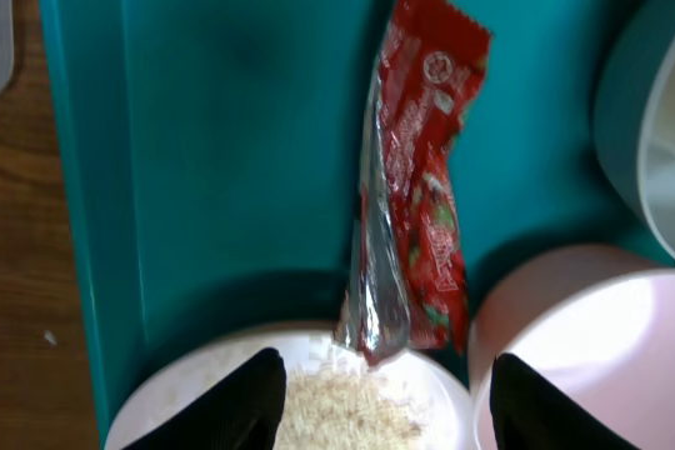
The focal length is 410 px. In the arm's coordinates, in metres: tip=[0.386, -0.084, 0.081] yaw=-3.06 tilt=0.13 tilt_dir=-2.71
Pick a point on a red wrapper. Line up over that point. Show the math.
Red wrapper: pixel (414, 188)
Going straight down, the gripper lands at: (365, 227)
Gap right in the picture ≈ 0.015 m
Gap up in the picture ≈ 0.026 m
Picture right, in the arm's axes = (cos(yaw), sin(yaw)) = (cos(-3.06), sin(-3.06)) = (-0.997, -0.082)
Picture up, in the arm's axes = (-sin(yaw), cos(yaw)) = (0.082, -0.997)
Move = gap right × picture right + gap up × picture up = 0.015 × (-0.997, -0.082) + 0.026 × (0.082, -0.997) = (-0.013, -0.027) m
Goal = tip + move = (0.386, -0.084) + (-0.013, -0.027) = (0.373, -0.111) m
Length of the move = √((-0.013)² + (-0.027)²) = 0.030 m
Lined up before the move (within 0.02 m)? 0.030 ≥ 0.02, so no
